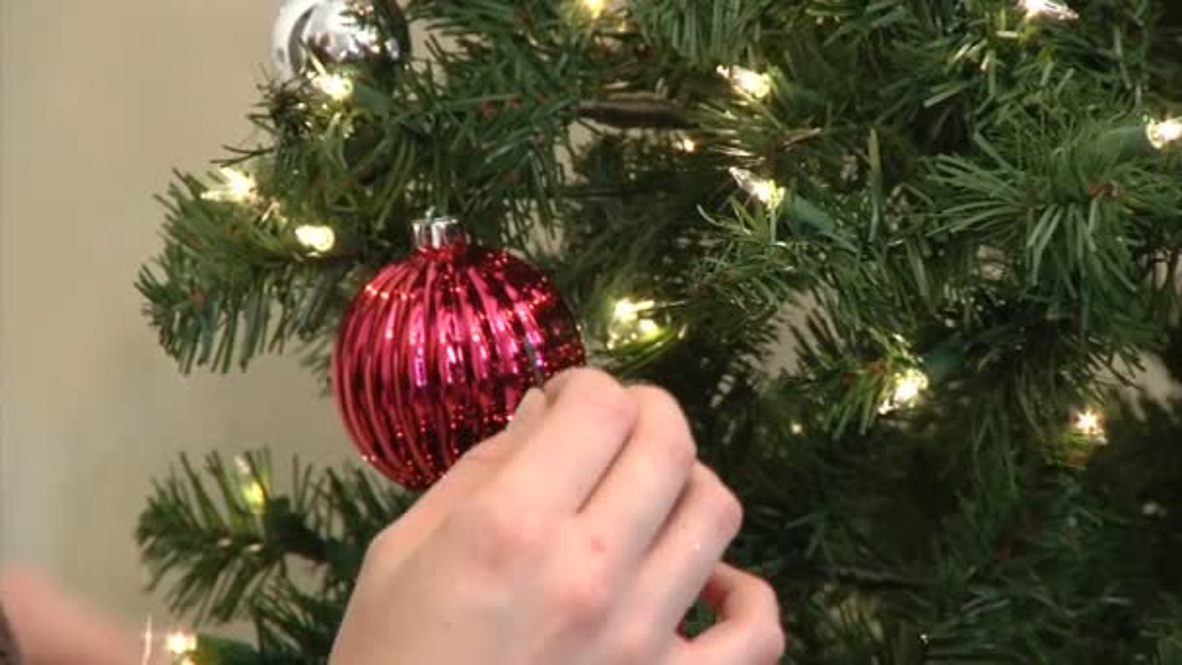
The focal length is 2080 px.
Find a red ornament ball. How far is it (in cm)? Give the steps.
Location: (446, 352)
Endpoints: (358, 448), (525, 263)
Size in pixels = √((525 − 358)² + (448 − 263)²) = 249 px
Real size ≈ 6.8 cm
Distance from the camera = focal length × real size / size in pixels = 2080 × 6.8 / 249 = 56.8 cm
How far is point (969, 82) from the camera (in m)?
0.51
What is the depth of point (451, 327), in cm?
56.3
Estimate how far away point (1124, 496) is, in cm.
62.8
